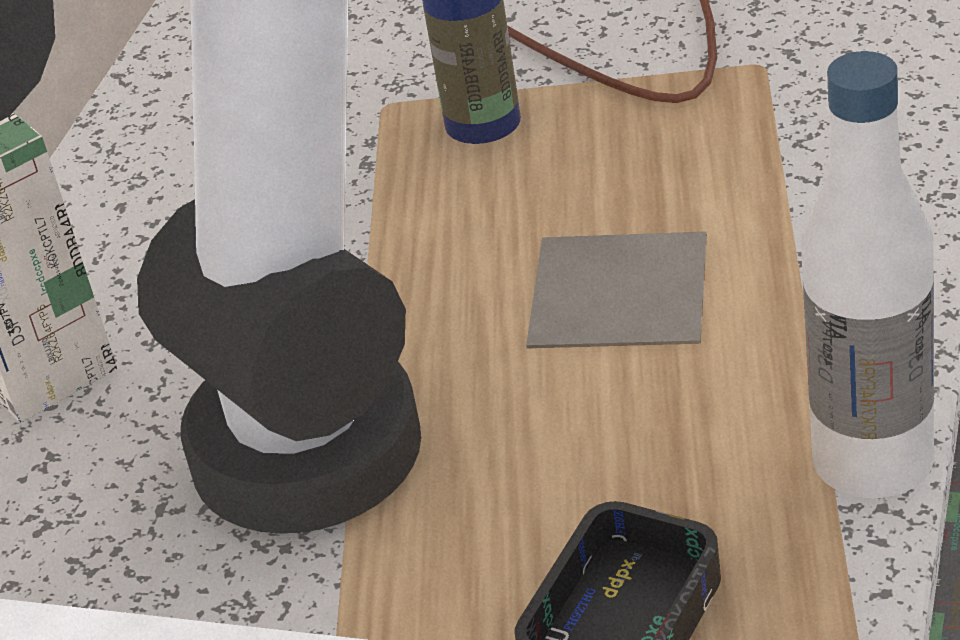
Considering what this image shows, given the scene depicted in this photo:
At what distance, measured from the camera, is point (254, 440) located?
3.581 ft

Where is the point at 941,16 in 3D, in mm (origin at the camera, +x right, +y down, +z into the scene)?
(293, -192, 1374)

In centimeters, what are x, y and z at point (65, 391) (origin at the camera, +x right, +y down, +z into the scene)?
(-23.0, 4.0, 120.0)

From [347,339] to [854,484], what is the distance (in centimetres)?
25.7

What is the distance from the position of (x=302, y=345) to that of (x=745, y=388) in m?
0.247

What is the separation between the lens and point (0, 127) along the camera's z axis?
1124 millimetres

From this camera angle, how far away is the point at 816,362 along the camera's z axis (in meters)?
1.025

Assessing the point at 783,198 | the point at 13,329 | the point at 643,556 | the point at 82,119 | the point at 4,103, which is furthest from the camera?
the point at 82,119

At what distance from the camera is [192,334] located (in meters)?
1.051

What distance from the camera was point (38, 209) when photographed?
1.133 m

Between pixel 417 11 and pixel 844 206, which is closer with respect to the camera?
pixel 844 206

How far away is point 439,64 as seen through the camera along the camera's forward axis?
1.309 metres

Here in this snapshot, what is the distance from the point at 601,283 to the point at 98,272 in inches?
11.99

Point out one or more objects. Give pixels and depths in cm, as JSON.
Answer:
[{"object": "tile", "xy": [619, 290], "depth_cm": 120.5}]

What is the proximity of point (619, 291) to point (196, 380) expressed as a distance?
0.240 meters

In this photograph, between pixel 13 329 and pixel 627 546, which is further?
pixel 13 329

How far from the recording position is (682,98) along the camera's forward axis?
1.337m

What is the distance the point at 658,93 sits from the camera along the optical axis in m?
1.341
